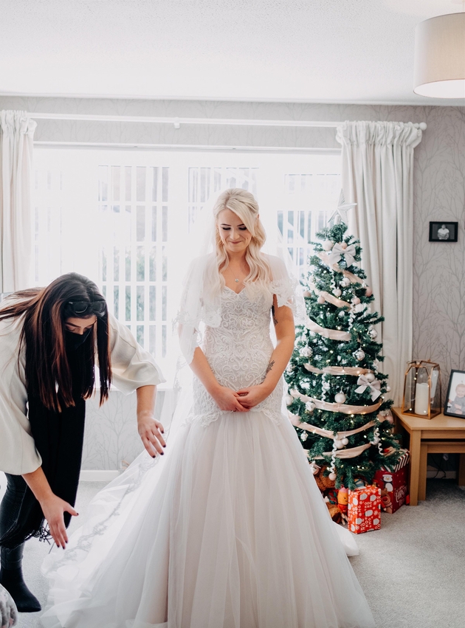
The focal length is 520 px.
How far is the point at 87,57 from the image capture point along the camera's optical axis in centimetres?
295

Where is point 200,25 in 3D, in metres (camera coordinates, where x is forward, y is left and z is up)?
(2.53, 0.16, 1.40)

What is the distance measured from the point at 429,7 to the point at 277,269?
1341 mm

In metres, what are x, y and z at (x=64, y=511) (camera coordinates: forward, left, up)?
(1.61, 0.52, -0.61)

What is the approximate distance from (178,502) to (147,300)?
7.22 feet

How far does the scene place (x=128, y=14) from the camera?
243cm

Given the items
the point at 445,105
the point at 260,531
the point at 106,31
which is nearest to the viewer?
the point at 260,531

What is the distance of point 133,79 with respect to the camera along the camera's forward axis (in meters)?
3.32

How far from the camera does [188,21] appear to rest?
2.49 m

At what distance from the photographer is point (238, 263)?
2.30 metres

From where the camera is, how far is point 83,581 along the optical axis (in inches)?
85.1

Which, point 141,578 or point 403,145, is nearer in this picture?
point 141,578

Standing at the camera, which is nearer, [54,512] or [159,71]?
[54,512]

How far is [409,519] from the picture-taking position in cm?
322

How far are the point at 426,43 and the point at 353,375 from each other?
183 centimetres

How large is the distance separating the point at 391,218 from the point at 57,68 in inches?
94.0

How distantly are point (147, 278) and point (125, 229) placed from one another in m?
0.41

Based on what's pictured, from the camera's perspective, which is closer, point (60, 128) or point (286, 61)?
point (286, 61)

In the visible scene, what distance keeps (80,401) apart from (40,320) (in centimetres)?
46

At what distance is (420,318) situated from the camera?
12.6ft

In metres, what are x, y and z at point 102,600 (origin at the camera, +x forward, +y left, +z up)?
(2.04, 0.51, -1.11)

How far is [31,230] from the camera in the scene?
3.69 metres

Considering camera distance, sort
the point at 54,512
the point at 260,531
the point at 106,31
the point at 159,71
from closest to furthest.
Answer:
the point at 54,512
the point at 260,531
the point at 106,31
the point at 159,71
